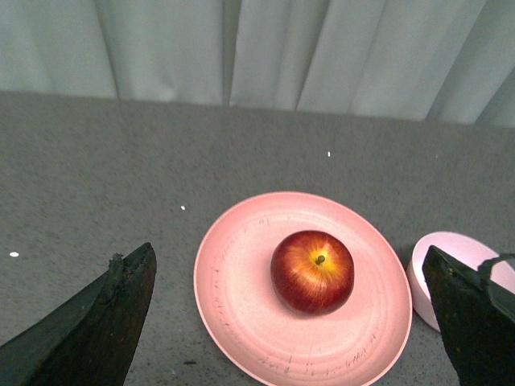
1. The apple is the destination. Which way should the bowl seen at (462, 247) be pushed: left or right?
left
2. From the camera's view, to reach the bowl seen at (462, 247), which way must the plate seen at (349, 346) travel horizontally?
right
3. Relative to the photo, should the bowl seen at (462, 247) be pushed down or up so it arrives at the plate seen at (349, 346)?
down
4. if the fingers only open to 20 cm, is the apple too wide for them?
nope
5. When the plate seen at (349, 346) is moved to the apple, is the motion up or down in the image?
up
